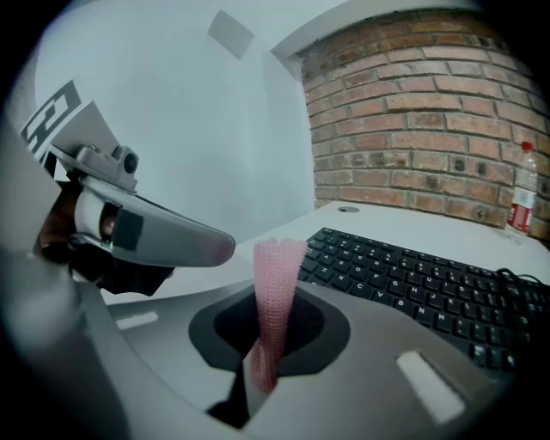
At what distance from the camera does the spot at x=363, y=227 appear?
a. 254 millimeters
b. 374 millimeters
a
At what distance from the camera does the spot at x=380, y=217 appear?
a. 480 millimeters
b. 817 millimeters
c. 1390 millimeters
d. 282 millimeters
d
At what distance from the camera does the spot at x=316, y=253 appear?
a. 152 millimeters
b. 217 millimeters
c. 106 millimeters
a
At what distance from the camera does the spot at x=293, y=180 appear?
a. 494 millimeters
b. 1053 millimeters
a
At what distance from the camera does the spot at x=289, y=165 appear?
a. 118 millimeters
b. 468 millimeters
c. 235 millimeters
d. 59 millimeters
b
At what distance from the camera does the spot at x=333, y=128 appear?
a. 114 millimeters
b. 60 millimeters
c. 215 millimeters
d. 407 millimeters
d
